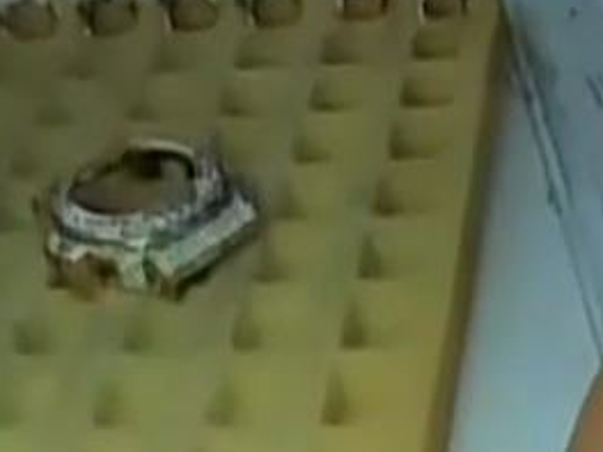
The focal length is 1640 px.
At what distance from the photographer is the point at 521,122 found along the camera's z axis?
44.7 centimetres

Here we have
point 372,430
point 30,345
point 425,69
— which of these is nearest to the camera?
point 372,430

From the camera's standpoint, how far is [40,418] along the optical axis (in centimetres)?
35.2

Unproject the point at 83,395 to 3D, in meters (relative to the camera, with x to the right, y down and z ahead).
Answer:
(-0.047, 0.037, 0.356)

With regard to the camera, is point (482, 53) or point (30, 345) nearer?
point (30, 345)

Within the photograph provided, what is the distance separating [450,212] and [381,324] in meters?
0.046

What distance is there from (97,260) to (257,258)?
37mm

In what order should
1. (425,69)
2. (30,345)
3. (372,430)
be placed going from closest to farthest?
(372,430) < (30,345) < (425,69)

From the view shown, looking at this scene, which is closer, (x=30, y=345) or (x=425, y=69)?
(x=30, y=345)

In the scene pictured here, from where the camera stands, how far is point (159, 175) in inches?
16.39

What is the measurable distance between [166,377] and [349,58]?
0.139 meters

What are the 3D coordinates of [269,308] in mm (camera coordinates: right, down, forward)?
(-7, 19, 373)

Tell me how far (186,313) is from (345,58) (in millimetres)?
116

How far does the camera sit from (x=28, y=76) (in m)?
0.482

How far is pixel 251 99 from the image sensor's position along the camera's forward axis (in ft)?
1.488

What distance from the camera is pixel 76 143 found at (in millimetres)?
451

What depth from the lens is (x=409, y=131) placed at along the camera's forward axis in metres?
0.427

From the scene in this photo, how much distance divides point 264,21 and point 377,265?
13.1 centimetres

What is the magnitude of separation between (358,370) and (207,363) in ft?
0.109

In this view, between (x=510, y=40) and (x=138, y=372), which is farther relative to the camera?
(x=510, y=40)

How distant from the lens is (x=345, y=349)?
1.168 feet

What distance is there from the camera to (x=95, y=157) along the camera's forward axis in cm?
44.4

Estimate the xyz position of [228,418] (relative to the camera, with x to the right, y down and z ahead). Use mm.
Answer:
(-15, 40, 343)
